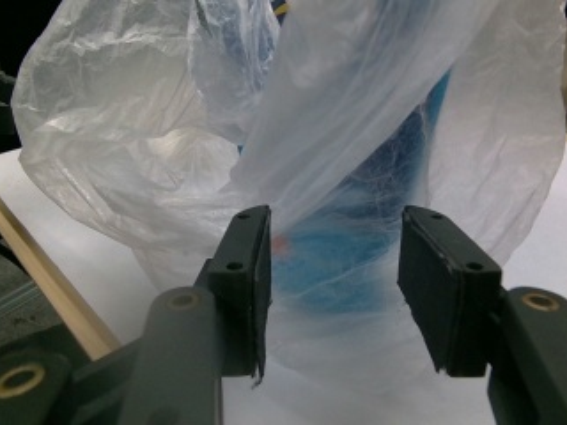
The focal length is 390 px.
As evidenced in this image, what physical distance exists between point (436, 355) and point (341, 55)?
84 mm

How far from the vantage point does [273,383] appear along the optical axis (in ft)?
0.758

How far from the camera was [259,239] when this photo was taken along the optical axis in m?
0.088

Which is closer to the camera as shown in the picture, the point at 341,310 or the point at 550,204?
the point at 341,310

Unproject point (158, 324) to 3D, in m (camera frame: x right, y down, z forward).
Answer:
(-0.020, 0.018, 0.064)

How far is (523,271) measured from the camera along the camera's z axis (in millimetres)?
291

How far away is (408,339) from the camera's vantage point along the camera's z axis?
24.3cm

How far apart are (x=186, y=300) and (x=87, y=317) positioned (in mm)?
262

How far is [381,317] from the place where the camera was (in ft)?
0.833

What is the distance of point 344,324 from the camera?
0.255 metres

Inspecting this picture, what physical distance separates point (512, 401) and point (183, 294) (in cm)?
6.0

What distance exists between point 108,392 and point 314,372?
19.0 centimetres

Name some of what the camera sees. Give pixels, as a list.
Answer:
- bag (282, 133)

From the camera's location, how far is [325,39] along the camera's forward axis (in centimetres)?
11.1

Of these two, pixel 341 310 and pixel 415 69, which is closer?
pixel 415 69

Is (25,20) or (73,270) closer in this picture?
(73,270)

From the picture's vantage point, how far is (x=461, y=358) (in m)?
0.075

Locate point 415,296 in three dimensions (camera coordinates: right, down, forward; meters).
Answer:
(0.032, 0.021, 0.093)
